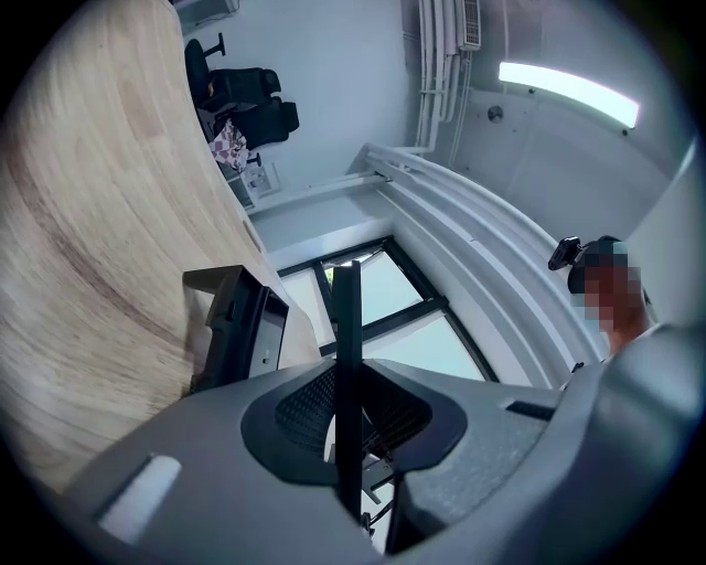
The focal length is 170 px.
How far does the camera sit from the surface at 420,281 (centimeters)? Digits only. 146.3
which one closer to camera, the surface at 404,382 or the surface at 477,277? surface at 404,382
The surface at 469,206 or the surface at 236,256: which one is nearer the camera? surface at 236,256
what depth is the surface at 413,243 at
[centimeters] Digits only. 153.1
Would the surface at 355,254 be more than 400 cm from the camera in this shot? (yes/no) No.
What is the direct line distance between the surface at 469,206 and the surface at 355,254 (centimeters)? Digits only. 116.3
